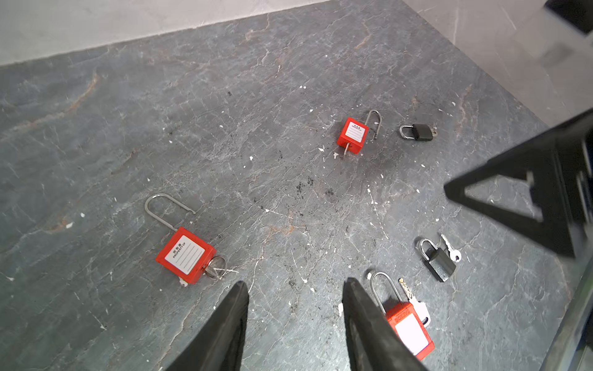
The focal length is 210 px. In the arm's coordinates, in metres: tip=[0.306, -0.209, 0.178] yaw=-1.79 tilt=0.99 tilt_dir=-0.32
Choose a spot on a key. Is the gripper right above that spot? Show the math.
Key: pixel (418, 305)
Going straight down, the gripper lands at: (272, 299)
Gap right in the picture ~ 0.183 m
Gap up in the picture ~ -0.009 m
Picture right, in the arm's axes = (cos(yaw), sin(yaw)) = (cos(-1.79), sin(-1.79)) = (-0.217, -0.976)
Picture up, in the arm's axes = (-sin(yaw), cos(yaw)) = (0.976, -0.217)
Move = gap right * picture right + gap up * picture up = 0.183 * (-0.217, -0.976) + (-0.009) * (0.976, -0.217) = (-0.048, -0.177) m
Goal = tip + move = (0.306, -0.209) + (-0.048, -0.177) = (0.258, -0.386) m
Length of the move = sqrt((-0.048)**2 + (-0.177)**2) = 0.183 m
Lined up (within 0.02 m)? 0.183 >= 0.02, so no
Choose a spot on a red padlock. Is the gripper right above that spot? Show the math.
Red padlock: pixel (404, 321)
Going straight down, the gripper lands at: (272, 299)
Gap right in the picture ~ 0.147 m
Gap up in the picture ~ -0.022 m
Picture right, in the arm's axes = (cos(yaw), sin(yaw)) = (cos(-1.79), sin(-1.79)) = (-0.217, -0.976)
Picture up, in the arm's axes = (-sin(yaw), cos(yaw)) = (0.976, -0.217)
Move = gap right * picture right + gap up * picture up = 0.147 * (-0.217, -0.976) + (-0.022) * (0.976, -0.217) = (-0.053, -0.139) m
Goal = tip + move = (0.306, -0.209) + (-0.053, -0.139) = (0.253, -0.348) m
Length of the move = sqrt((-0.053)**2 + (-0.139)**2) = 0.149 m
Lined up (within 0.02 m)? 0.149 >= 0.02, so no
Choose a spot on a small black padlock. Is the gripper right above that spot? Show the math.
Small black padlock: pixel (439, 263)
Going straight down, the gripper lands at: (272, 299)
Gap right in the picture ~ 0.219 m
Gap up in the picture ~ 0.037 m
Picture right, in the arm's axes = (cos(yaw), sin(yaw)) = (cos(-1.79), sin(-1.79)) = (-0.217, -0.976)
Picture up, in the arm's axes = (-sin(yaw), cos(yaw)) = (0.976, -0.217)
Move = gap right * picture right + gap up * picture up = 0.219 * (-0.217, -0.976) + 0.037 * (0.976, -0.217) = (-0.011, -0.222) m
Goal = tip + move = (0.306, -0.209) + (-0.011, -0.222) = (0.295, -0.431) m
Length of the move = sqrt((-0.011)**2 + (-0.222)**2) = 0.222 m
Lined up (within 0.02 m)? 0.222 >= 0.02, so no
